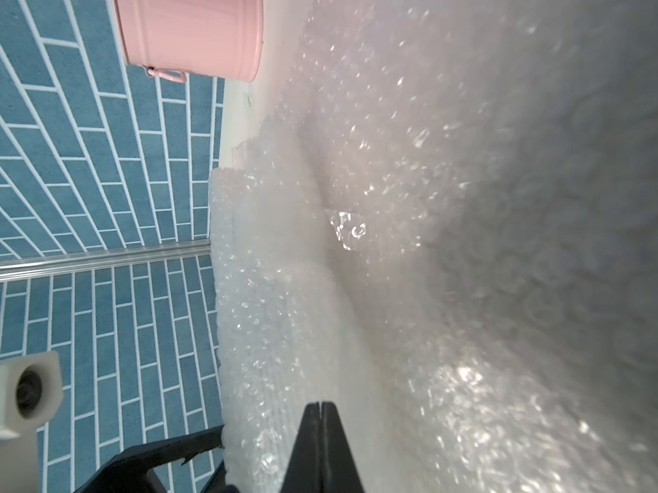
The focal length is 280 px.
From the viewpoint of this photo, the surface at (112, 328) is 25 inches away.
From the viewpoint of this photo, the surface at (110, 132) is 18 inches away.
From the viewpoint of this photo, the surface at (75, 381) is 23 inches away.
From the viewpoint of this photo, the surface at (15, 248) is 23 inches away.
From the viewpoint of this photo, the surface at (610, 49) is 3 inches away.
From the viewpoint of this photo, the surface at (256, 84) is 12 inches away.
